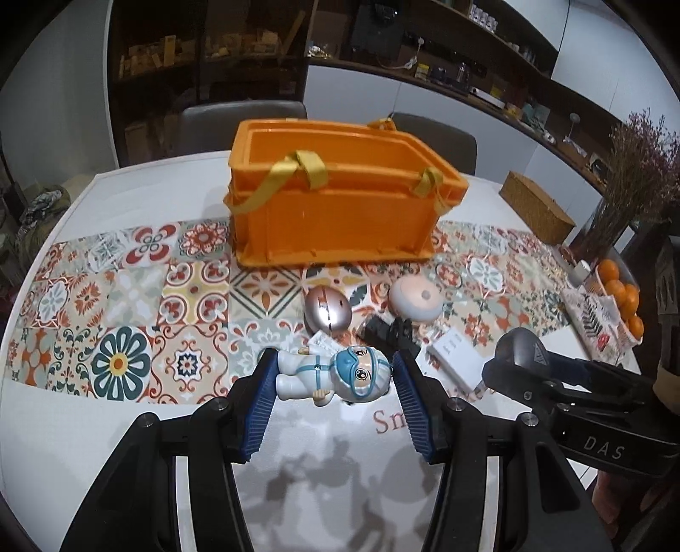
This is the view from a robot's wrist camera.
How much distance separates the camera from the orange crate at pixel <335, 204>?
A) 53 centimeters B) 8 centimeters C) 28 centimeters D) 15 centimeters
C)

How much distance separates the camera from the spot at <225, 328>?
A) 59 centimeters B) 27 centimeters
B)

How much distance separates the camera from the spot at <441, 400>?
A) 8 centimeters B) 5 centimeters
A)

